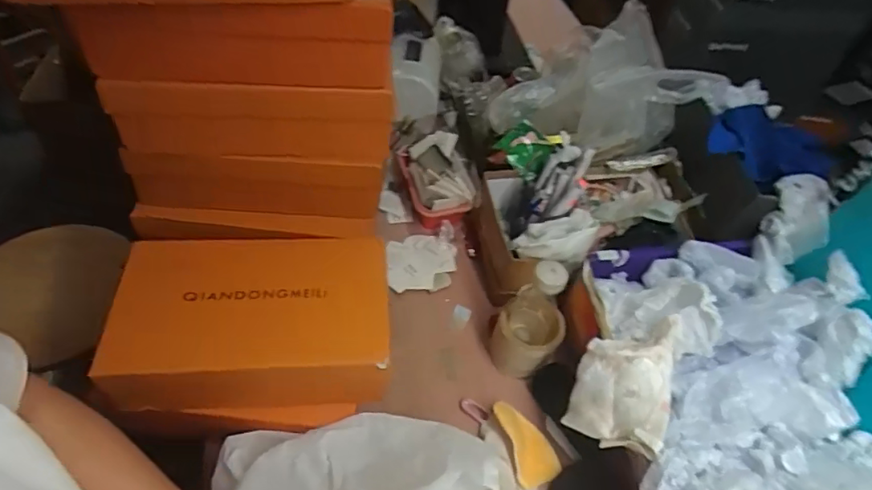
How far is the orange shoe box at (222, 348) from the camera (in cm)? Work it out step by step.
Endpoints: (95, 350), (388, 346)
Actual size ≈ 33.3 cm
Apparent size = √((388 − 95)² + (350 − 346)²) = 293 px
Focal length ≈ 550 px
Distance from the camera = focal length × actual size / apparent size = 550 × 33.3 / 293 = 62.5 cm
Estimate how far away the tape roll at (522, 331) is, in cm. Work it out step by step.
Endpoints: (553, 300), (495, 367)
Actual size ≈ 12.2 cm
Apparent size = √((553 − 495)² + (367 − 300)²) = 89 px
Distance from the camera = focal length × actual size / apparent size = 550 × 12.2 / 89 = 75.4 cm
